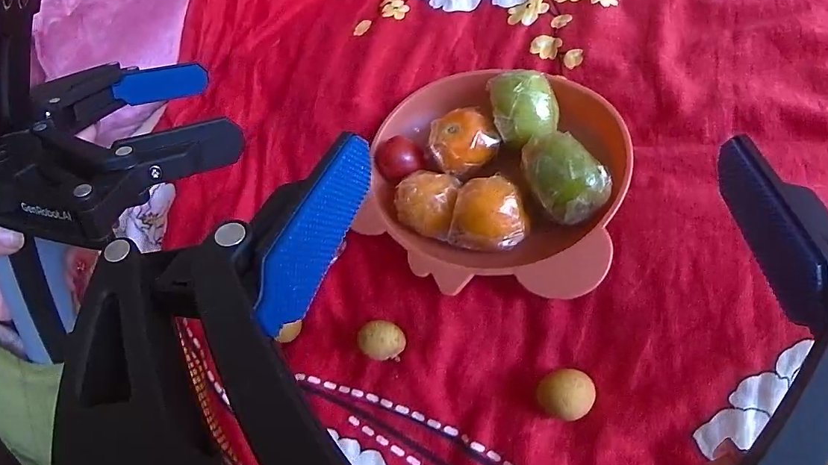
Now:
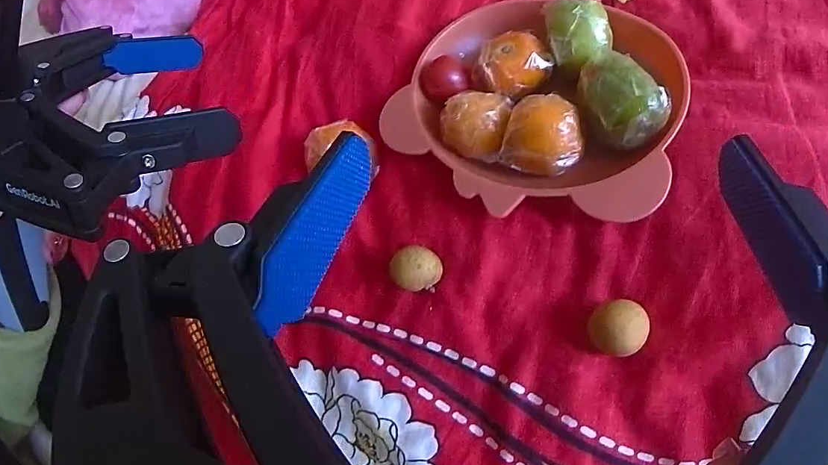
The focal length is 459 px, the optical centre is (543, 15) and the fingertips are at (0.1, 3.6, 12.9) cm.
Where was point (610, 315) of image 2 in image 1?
[555, 385]
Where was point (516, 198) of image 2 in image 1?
[465, 277]
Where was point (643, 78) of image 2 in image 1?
[581, 159]
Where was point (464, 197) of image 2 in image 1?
[419, 276]
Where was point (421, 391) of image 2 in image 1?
[393, 448]
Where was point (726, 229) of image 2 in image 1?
[666, 301]
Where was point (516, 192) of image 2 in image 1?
[465, 272]
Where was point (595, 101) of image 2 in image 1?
[535, 182]
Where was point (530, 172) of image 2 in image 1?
[480, 250]
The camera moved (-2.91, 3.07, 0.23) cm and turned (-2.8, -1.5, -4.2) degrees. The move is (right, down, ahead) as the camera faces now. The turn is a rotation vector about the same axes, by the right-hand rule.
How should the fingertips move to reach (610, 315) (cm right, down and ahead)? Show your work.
In image 1: (555, 385)
Lens distortion: too large to triangulate
Depth by eye ~ 15.4 cm
Right of the camera ~ 2.7 cm
Down from the camera ~ 12.0 cm
From the fingertips = (right, down, depth) - fingertips = (2.7, 12.0, 15.4) - (0.1, 3.6, 12.9) = (2.6, 8.4, 2.5) cm
If I closed now, would that point be between the fingertips? no
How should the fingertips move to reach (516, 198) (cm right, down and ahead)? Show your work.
In image 1: (465, 277)
Lens distortion: too large to triangulate
Depth by eye ~ 19.8 cm
Right of the camera ~ -1.2 cm
Down from the camera ~ 8.4 cm
From the fingertips = (right, down, depth) - fingertips = (-1.2, 8.4, 19.8) - (0.1, 3.6, 12.9) = (-1.3, 4.8, 6.9) cm
If I closed now, would that point be between the fingertips? no
